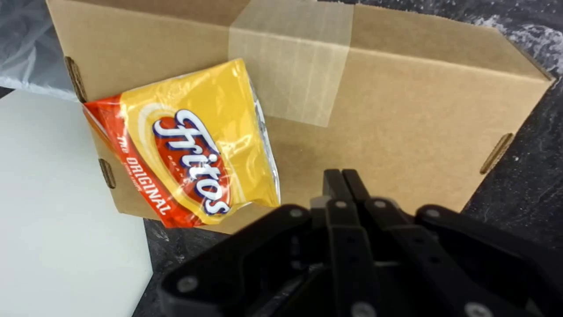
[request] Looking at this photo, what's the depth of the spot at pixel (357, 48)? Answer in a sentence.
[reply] The spot at pixel (357, 48) has a depth from the camera of 19.9 cm.
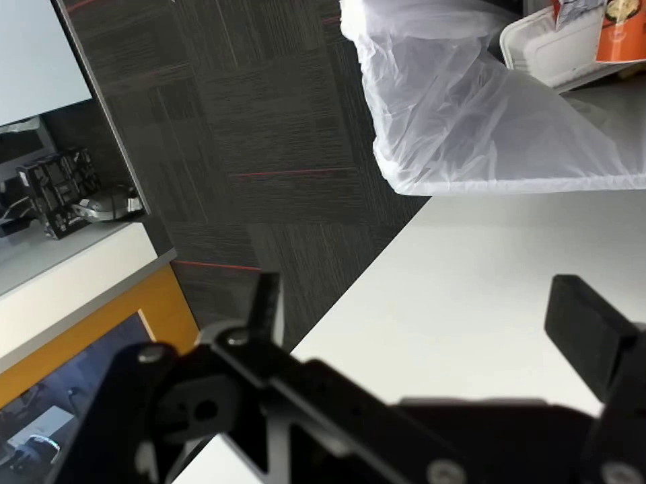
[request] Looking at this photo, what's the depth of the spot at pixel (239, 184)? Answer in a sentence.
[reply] The spot at pixel (239, 184) has a depth from the camera of 215.7 cm.
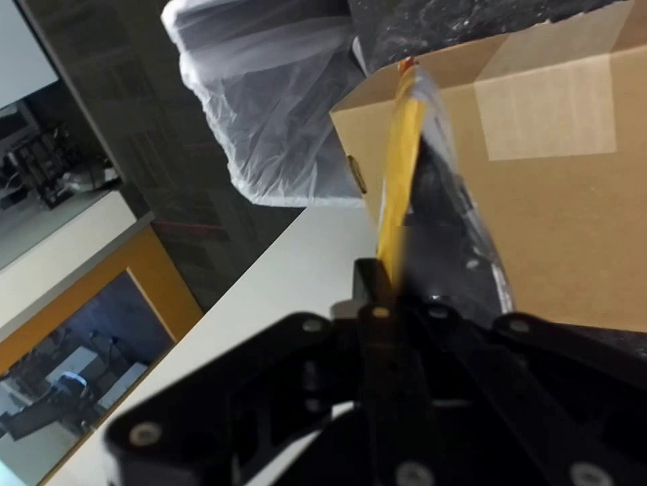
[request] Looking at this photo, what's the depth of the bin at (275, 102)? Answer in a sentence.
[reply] The bin at (275, 102) has a depth from the camera of 93.4 cm.
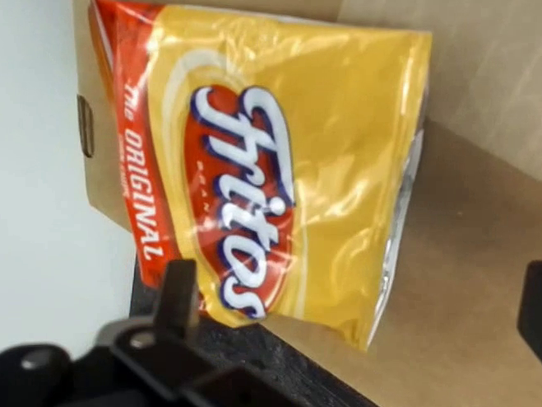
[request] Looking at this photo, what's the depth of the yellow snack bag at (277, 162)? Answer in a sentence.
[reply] The yellow snack bag at (277, 162) has a depth from the camera of 19.1 cm.
